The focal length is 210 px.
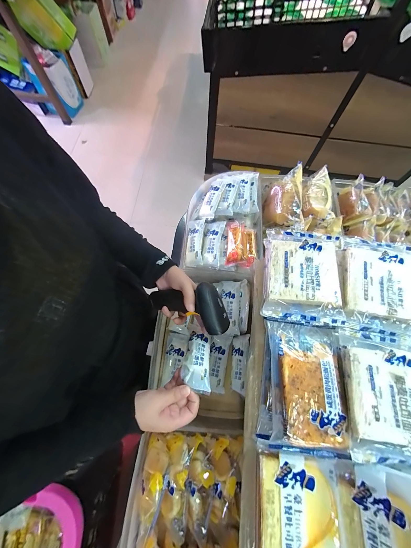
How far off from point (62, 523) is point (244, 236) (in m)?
0.629

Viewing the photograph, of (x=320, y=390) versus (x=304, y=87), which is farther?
(x=304, y=87)

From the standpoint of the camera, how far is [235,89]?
112.5 centimetres

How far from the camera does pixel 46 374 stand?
211mm

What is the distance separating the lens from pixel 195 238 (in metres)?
0.502

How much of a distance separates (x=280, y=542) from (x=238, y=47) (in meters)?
1.544

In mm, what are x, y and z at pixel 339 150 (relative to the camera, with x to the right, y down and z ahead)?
(848, -781, 1334)

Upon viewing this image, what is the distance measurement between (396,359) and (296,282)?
15.1 cm

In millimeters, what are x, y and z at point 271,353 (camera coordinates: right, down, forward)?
(94, 115, 302)

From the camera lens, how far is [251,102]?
1.172 meters

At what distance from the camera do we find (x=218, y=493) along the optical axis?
0.339m

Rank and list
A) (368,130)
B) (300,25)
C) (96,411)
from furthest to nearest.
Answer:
(368,130) → (300,25) → (96,411)

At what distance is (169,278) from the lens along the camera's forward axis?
386mm

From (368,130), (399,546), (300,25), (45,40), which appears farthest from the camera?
(45,40)

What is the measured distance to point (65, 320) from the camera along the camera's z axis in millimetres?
225

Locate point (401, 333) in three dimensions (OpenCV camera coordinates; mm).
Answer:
(265, 81, 285)

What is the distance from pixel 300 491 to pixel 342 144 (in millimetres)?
1647

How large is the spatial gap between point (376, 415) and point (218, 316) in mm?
229

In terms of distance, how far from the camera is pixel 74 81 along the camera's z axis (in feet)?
6.043

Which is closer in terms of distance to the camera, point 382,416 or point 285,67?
point 382,416

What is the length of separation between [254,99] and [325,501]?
60.42 inches

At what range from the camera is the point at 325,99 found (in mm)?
1115

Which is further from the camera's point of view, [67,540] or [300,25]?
[300,25]
